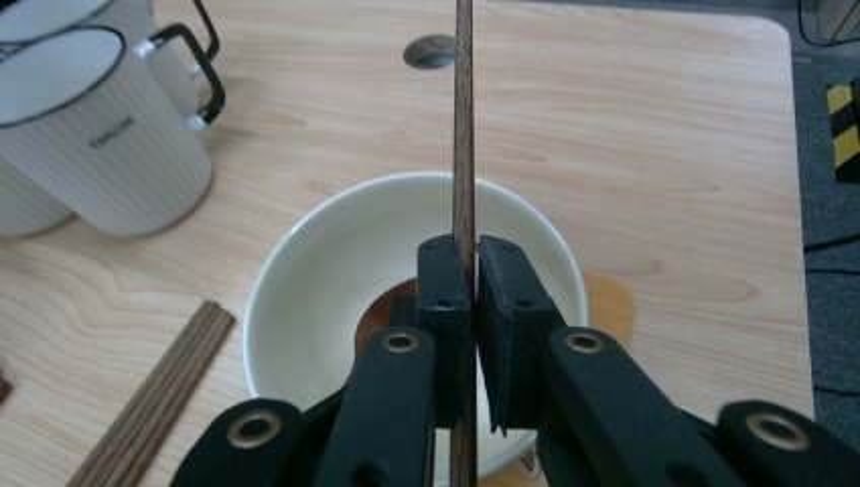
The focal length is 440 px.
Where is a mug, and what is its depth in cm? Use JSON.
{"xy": [96, 134], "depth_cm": 22.3}
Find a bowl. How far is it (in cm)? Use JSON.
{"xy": [341, 258], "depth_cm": 19.7}
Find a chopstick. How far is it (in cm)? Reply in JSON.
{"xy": [120, 457], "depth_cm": 20.3}
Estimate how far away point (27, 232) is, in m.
0.293
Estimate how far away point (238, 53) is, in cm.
39.8
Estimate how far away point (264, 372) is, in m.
0.153
